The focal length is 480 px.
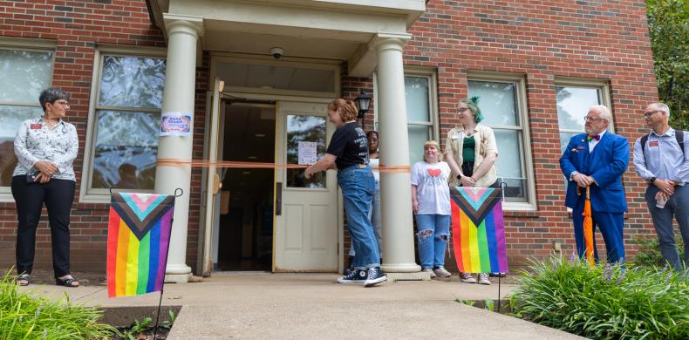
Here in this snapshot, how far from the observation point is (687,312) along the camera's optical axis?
8.63 feet

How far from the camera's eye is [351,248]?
5.85 meters

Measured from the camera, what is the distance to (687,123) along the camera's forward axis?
10.9 metres

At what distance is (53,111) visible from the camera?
4371mm

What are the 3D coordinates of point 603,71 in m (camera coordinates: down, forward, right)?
(-1.49, 7.26, 3.90)

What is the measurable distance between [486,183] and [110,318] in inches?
146

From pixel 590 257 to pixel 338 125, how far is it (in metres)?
2.42

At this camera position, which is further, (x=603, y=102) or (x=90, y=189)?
(x=603, y=102)

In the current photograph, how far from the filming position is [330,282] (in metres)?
4.66

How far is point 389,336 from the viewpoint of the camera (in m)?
2.36

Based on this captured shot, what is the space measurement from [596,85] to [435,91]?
8.68 feet

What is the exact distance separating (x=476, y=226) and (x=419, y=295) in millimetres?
680

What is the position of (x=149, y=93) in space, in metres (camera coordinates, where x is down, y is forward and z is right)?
(-0.98, 6.17, -2.50)

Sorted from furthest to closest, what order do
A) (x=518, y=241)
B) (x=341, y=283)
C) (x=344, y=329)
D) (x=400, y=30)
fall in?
(x=518, y=241)
(x=400, y=30)
(x=341, y=283)
(x=344, y=329)

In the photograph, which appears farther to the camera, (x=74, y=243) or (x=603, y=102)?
(x=603, y=102)

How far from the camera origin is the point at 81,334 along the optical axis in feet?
8.37

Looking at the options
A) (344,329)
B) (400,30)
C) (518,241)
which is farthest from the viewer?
(518,241)

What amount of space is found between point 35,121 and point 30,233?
1003 mm

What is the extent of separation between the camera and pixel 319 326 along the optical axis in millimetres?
2531

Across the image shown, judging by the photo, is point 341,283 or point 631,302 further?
point 341,283

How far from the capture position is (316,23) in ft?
16.9

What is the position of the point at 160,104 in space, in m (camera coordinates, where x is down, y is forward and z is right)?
(-0.84, 6.16, -2.35)

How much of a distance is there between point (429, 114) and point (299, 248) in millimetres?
2586
